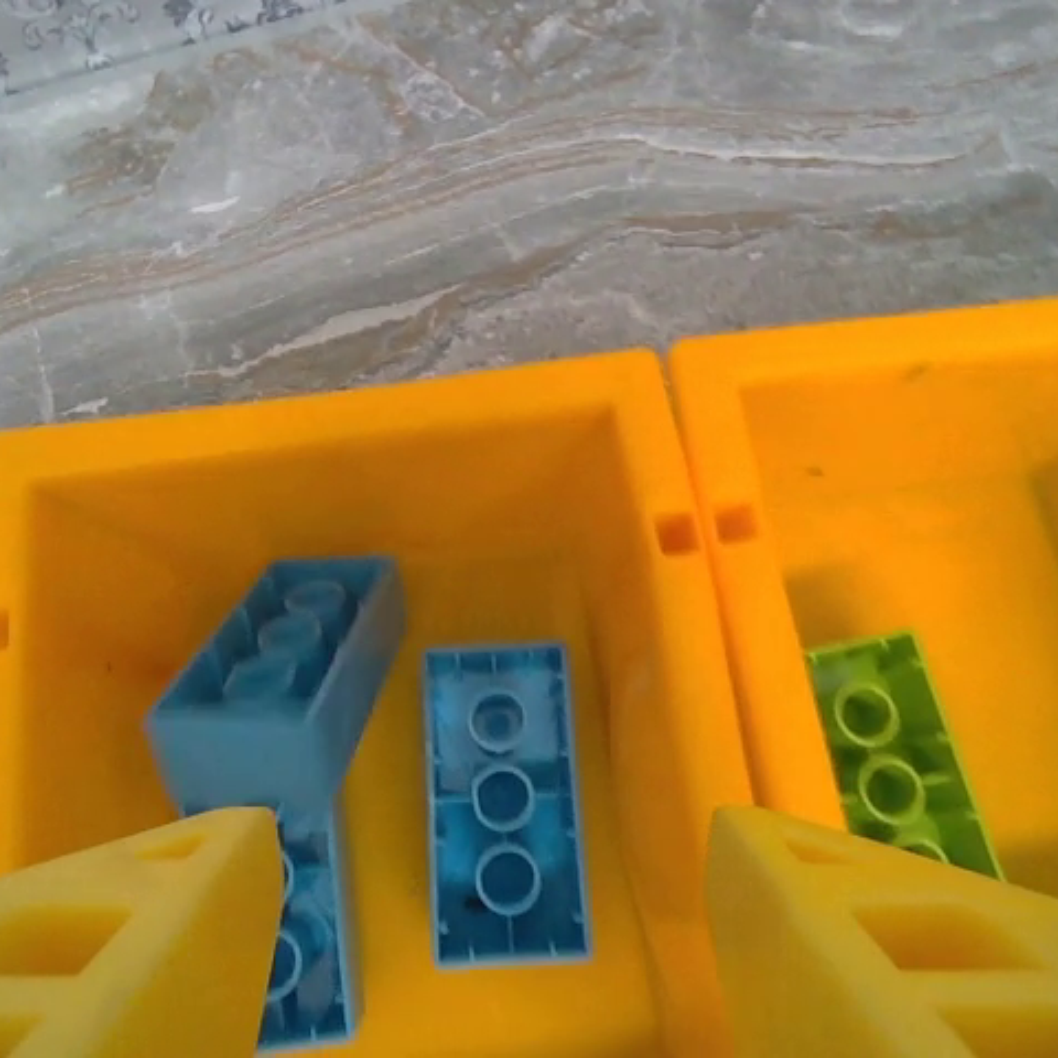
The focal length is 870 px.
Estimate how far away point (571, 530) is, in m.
0.194
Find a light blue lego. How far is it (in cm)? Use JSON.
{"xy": [505, 836], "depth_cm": 17.5}
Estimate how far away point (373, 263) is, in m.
0.248
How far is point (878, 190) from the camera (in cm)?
25.4
